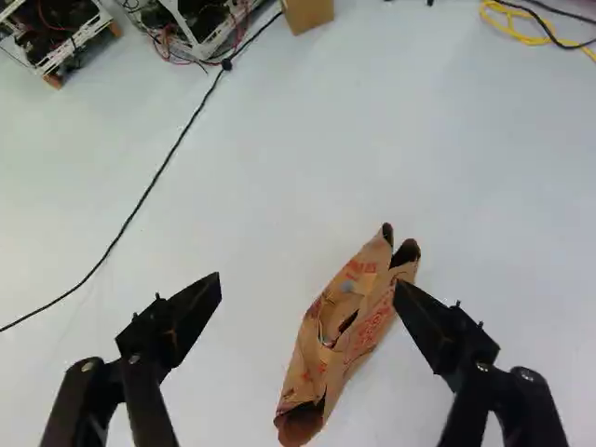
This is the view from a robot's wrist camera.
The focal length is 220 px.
the spot at pixel <267, 55> distance to camera: 0.991 m
the spot at pixel <275, 112> camera range: 0.897 m
depth order the spot at pixel <262, 53> vs the spot at pixel <113, 358> - farther: The spot at pixel <262, 53>
the spot at pixel <59, 137> rearward offset from the spot at pixel <206, 365>: 0.422 m
the spot at pixel <358, 39> range from camera: 0.927 m
dist the spot at pixel <262, 53> to the spot at pixel <113, 358>: 1.353 m
